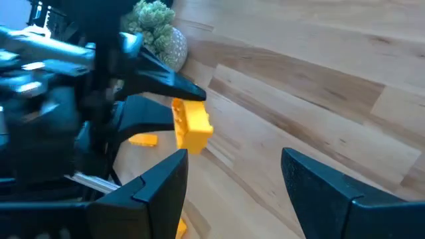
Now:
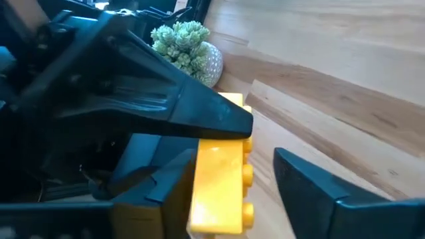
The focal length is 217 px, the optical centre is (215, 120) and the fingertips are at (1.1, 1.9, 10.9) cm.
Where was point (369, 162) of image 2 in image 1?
[322, 133]
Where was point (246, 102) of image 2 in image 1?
[209, 86]
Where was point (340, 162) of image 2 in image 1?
[296, 135]
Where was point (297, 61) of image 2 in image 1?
[259, 44]
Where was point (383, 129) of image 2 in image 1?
[334, 102]
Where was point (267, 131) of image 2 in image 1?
[230, 113]
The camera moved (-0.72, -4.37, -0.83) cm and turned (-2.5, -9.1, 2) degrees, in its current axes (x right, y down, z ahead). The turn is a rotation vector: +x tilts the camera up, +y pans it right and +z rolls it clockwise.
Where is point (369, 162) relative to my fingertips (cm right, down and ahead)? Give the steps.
Match in image 1: (322, 133)
Lens distortion: small
Without the rotation = (322, 133) rotated by (2.5, 9.1, -2) degrees = (369, 120)
Parallax in y = 120 − 162 = -42 px
Pixels from centre = 120 − 120 = 0 px
Depth = (focal length × move down − pixels from centre × move ahead) / parallax = (217 × (-4.37) − 0 × (-0.83)) / (-42) = (-948.29 − 0) / (-42) = -948.29 / (-42) = 22.6 cm
Right of the camera ≈ 16.2 cm
Down from the camera ≈ 4.4 cm
Offset = (right, down, depth) − fingertips = (16.2, 4.4, 22.6) − (1.1, 1.9, 10.9) = (15.1, 2.5, 11.7) cm
Would the fingertips close on that exact spot? no
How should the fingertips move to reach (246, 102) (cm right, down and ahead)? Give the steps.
Match in image 1: (209, 86)
Lens distortion: small
Without the rotation = (209, 86) rotated by (2.5, 9.1, -2) degrees = (242, 76)
Parallax in y = 76 − 102 = -26 px
Pixels from centre = 76 − 120 = -44 px
Depth = (focal length × move down − pixels from centre × move ahead) / parallax = (217 × (-4.37) − (-44) × (-0.83)) / (-26) = (-948.29 − 36.52) / (-26) = -984.81 / (-26) = 37.9 cm
Right of the camera = (x − centre x) × depth / focal length = (246 − 215) × 37.9 / 217 = 5.4 cm
Down from the camera = (y − centre y) × depth / focal length = (102 − 120) × 37.9 / 217 = -3.1 cm
Offset = (right, down, depth) − fingertips = (5.4, -3.1, 37.9) − (1.1, 1.9, 10.9) = (4.3, -5.0, 27.0) cm
Would the fingertips close on that exact spot? no
